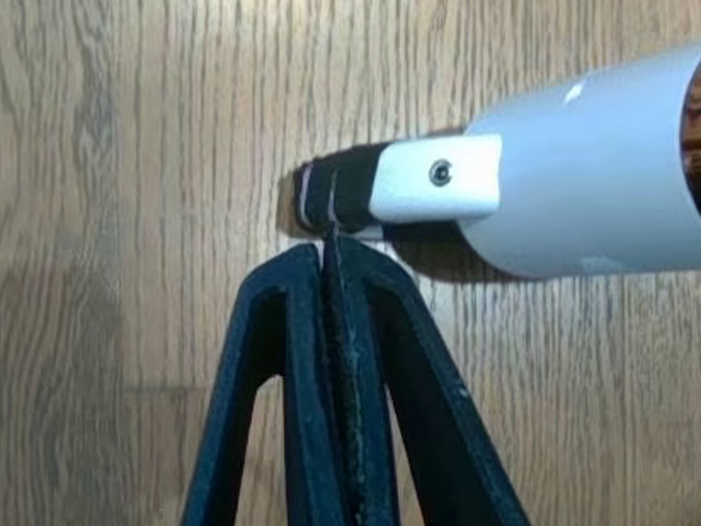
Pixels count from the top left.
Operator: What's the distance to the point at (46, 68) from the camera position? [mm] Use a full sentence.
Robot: The camera is separated from the point at (46, 68) by 534 mm.
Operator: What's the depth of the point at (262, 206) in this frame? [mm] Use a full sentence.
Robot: Measured from the camera, the point at (262, 206) is 544 mm away.
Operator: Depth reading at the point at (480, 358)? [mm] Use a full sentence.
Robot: Along the camera's viewing axis, the point at (480, 358) is 560 mm out.
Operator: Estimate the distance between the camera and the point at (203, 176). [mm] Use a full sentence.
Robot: The image puts the point at (203, 176) at a depth of 541 mm.
